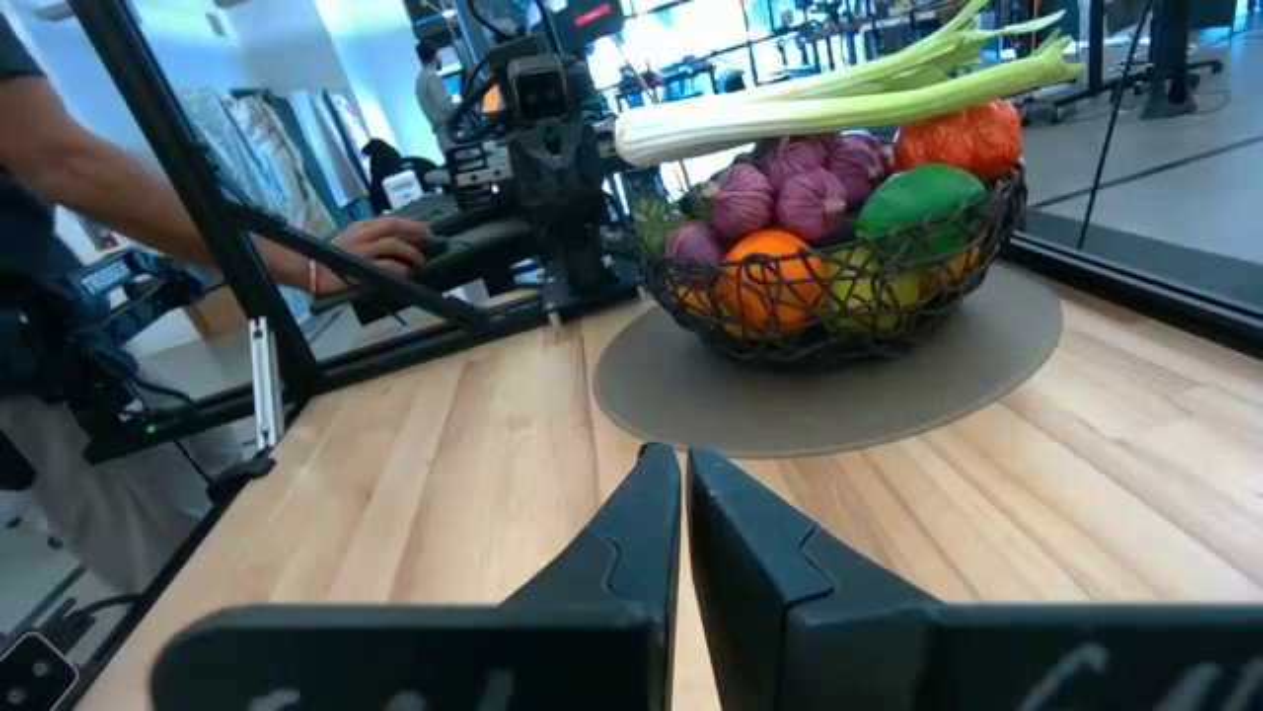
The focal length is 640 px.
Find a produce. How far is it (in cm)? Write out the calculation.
Position in the image: (814, 194)
Opposite edges: (782, 188), (846, 220)
Size in pixels = √((846 - 782)² + (220 - 188)²) = 72 px
Actual size ≈ 4.8 cm
Distance = focal length · actual size / size in pixels = 640 · 4.8 / 72 = 42.7 cm
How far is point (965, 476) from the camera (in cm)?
34.5
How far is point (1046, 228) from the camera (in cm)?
272.1
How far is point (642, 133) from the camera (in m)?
0.49
